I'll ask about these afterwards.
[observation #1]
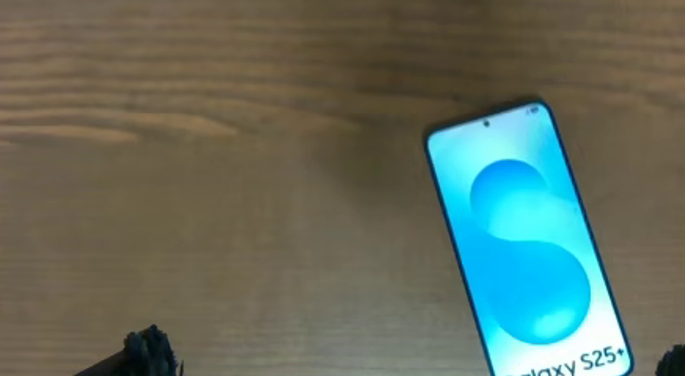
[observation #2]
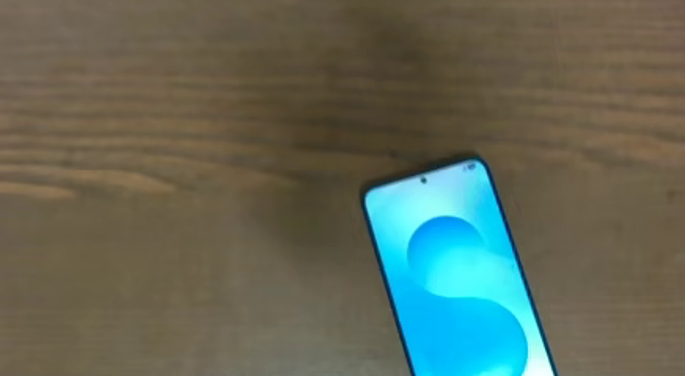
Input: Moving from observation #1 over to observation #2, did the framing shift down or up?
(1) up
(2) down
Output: (1) up
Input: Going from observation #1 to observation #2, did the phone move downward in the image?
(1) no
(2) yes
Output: (2) yes
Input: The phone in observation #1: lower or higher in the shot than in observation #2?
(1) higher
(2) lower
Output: (1) higher
